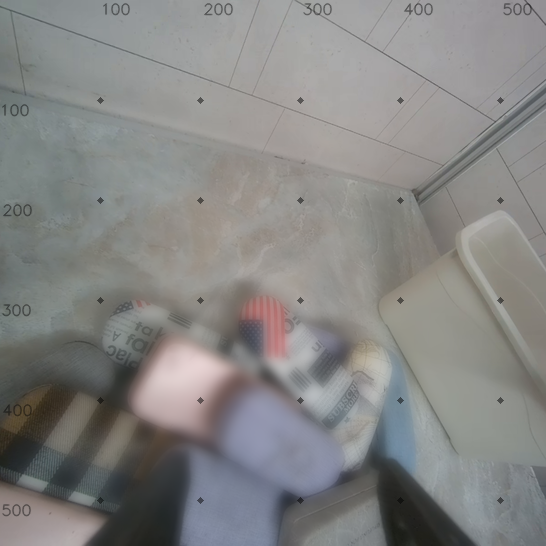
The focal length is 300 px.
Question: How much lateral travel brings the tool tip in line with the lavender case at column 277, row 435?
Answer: 0.8 cm to the left

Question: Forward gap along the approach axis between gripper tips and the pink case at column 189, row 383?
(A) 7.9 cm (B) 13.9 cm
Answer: B

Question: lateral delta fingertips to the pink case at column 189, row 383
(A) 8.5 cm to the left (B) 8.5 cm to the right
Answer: A

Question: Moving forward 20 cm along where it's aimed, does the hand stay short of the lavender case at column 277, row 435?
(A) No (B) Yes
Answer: A

